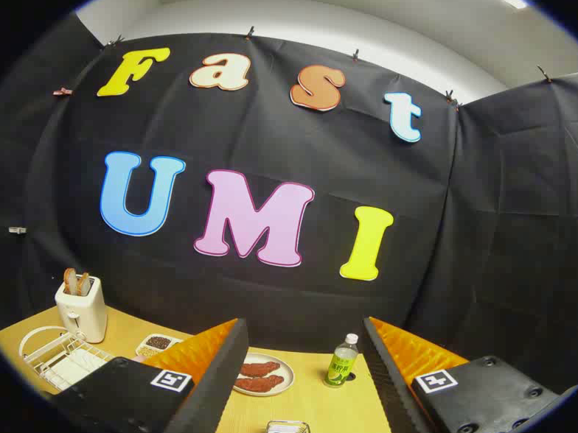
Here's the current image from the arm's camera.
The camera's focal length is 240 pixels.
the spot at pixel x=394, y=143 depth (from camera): 33.5 in
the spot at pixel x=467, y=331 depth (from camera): 25.1 in
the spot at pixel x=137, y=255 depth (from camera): 27.4 in
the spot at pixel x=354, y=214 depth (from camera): 32.2 in
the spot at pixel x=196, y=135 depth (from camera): 28.6 in
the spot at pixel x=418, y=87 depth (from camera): 34.5 in
